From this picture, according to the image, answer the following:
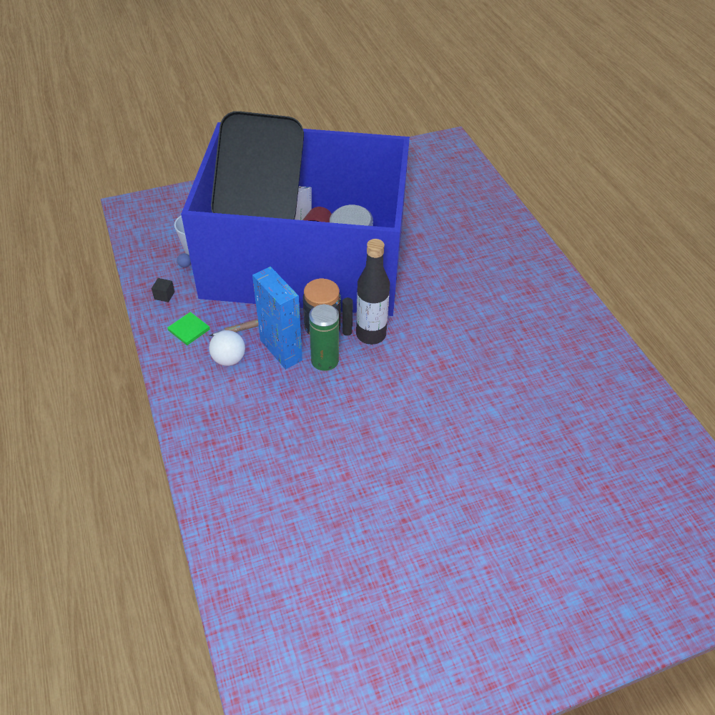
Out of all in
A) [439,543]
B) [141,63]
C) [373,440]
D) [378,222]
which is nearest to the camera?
[439,543]

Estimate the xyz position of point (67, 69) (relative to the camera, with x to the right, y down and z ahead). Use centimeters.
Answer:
(-127.1, -126.2, 326.5)

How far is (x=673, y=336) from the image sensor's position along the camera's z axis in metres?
2.321

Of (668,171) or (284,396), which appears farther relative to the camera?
(668,171)

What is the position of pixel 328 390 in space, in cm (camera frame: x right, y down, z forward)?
(-5.4, 6.0, 138.1)

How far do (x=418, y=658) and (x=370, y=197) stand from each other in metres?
0.974

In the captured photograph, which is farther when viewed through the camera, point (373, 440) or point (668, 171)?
point (668, 171)

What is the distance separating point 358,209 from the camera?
1465 millimetres

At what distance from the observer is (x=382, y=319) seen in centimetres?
140.9

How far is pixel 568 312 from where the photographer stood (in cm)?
152.1

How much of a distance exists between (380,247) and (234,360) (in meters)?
0.344

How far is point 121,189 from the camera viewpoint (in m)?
2.736

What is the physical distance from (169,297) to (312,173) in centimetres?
40.8

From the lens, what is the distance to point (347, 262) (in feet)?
4.613

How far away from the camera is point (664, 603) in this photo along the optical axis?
3.712ft

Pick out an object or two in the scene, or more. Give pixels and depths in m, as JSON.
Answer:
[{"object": "can", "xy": [324, 337], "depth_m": 1.331}, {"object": "cube", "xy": [163, 289], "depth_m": 1.495}]

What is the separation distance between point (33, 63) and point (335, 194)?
234.4 centimetres

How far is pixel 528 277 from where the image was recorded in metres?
1.585
